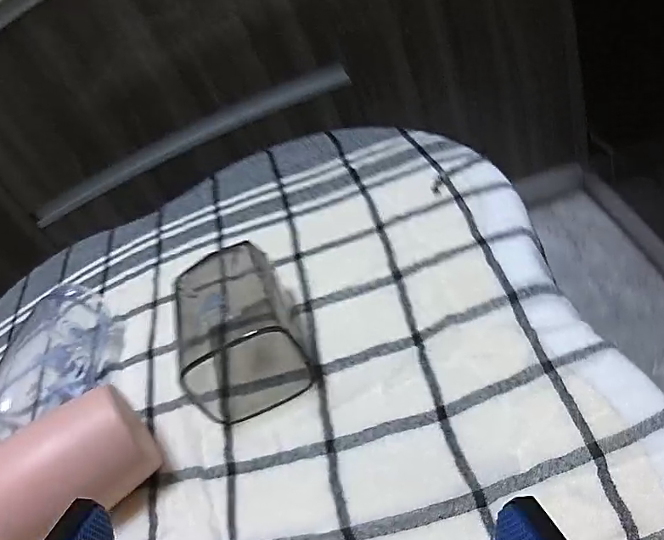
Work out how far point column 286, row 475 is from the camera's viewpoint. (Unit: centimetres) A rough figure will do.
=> About 25cm from the camera.
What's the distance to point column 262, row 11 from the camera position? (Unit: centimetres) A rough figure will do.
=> About 71cm.
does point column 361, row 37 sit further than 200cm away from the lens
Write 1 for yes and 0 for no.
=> 0
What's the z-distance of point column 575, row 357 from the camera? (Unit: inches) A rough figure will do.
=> About 10in.
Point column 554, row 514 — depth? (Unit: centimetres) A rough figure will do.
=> Point column 554, row 514 sits about 19cm away.
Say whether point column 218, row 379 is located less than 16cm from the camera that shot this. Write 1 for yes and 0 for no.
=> 0
